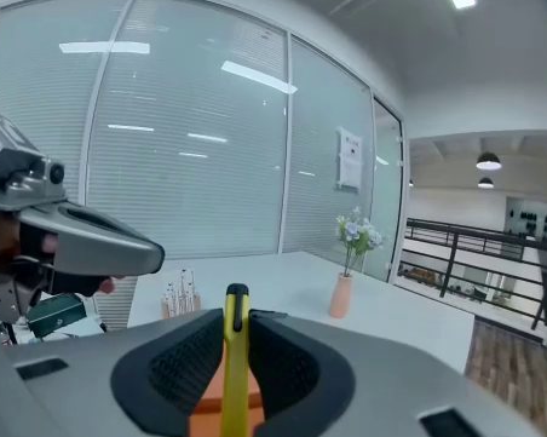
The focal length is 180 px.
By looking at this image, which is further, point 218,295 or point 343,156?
point 343,156

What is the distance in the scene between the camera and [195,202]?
87.2cm

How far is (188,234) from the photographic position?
86.9 centimetres

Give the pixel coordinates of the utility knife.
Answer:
[234,379]

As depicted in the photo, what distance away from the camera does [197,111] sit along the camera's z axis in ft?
2.688

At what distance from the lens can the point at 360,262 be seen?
6.128 feet

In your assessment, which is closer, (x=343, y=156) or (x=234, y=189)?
(x=234, y=189)

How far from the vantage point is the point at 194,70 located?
0.771 m

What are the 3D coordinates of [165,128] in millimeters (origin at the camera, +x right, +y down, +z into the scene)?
(-517, -452, 741)

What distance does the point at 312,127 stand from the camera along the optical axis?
1265mm

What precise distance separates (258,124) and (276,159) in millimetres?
239

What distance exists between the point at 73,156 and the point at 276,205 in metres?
1.155

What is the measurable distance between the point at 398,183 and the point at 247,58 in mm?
2360

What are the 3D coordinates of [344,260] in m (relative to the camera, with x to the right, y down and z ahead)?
(0.659, 0.384, 1.666)

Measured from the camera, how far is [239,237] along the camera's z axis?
103.2 centimetres

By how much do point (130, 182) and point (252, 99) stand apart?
2.733 feet

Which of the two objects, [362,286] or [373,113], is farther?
[373,113]

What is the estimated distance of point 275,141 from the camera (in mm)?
1095
